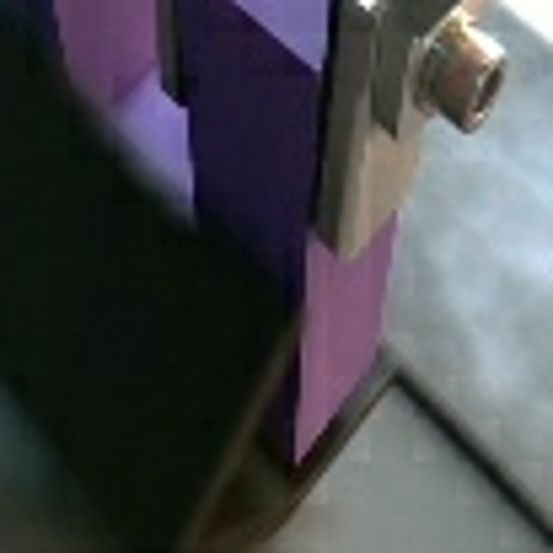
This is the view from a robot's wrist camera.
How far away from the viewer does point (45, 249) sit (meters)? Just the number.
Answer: 0.17
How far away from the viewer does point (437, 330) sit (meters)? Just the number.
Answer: 0.39
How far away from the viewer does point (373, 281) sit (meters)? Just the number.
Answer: 0.18
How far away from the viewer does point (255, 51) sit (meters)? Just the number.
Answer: 0.13
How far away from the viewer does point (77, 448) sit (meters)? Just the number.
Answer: 0.17
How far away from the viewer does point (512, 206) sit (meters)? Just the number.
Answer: 0.43
